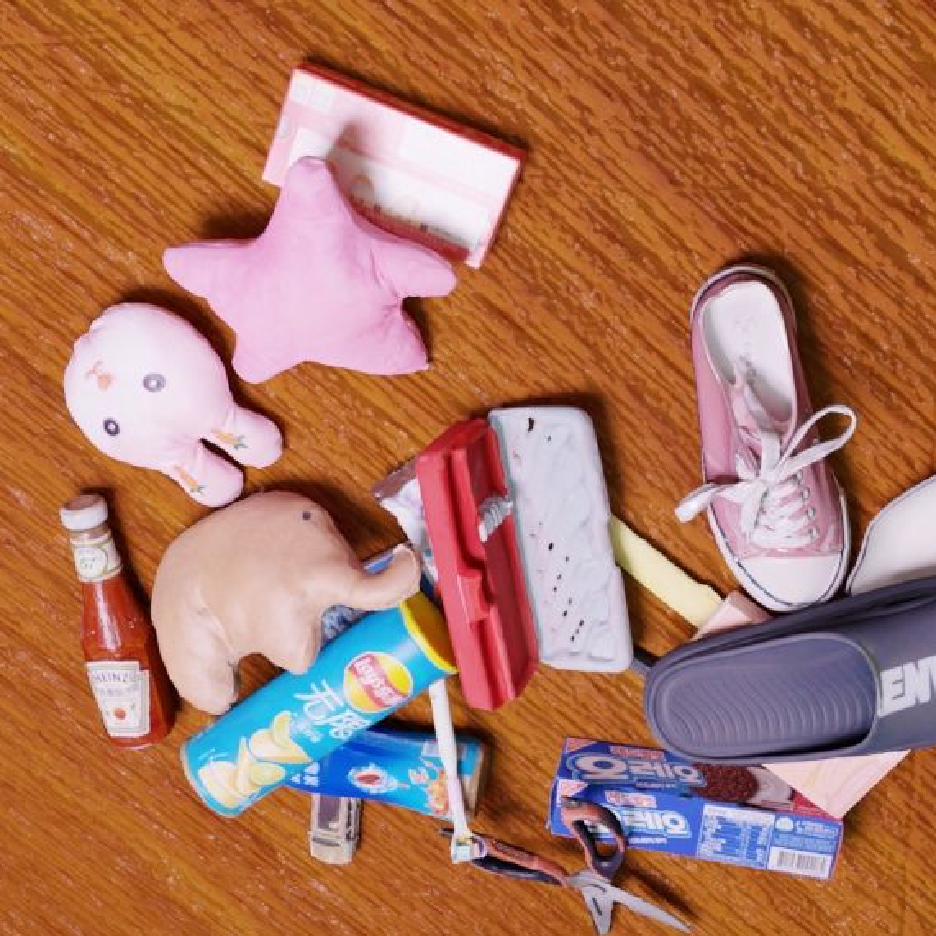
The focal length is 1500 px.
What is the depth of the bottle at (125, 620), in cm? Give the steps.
Edge pixels: (71, 499), (149, 745)
Physical size across the line of sight ≈ 19.8 cm
Size in the image = sqrt((149 - 71)^2 + (745 - 499)^2) = 258 px
Depth = focal length * physical size / size in the image = 1500 * 19.8 / 258 = 115.1 cm
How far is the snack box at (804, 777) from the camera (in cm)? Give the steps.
Edge pixels: (701, 625), (868, 791)
Physical size across the line of sight ≈ 16.2 cm
Size in the image = sqrt((868 - 701)^2 + (791 - 625)^2) = 235 px
Depth = focal length * physical size / size in the image = 1500 * 16.2 / 235 = 103.4 cm
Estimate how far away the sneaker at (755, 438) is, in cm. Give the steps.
Edge pixels: (775, 272), (762, 606)
Physical size across the line of sight ≈ 20.9 cm
Size in the image = sqrt((775 - 762)^2 + (606 - 272)^2) = 334 px
Depth = focal length * physical size / size in the image = 1500 * 20.9 / 334 = 93.9 cm
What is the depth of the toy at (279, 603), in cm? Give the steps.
Edge pixels: (169, 677), (412, 550)
Physical size across the line of sight ≈ 19.4 cm
Size in the image = sqrt((412 - 169)^2 + (677 - 550)^2) = 274 px
Depth = focal length * physical size / size in the image = 1500 * 19.4 / 274 = 106.2 cm
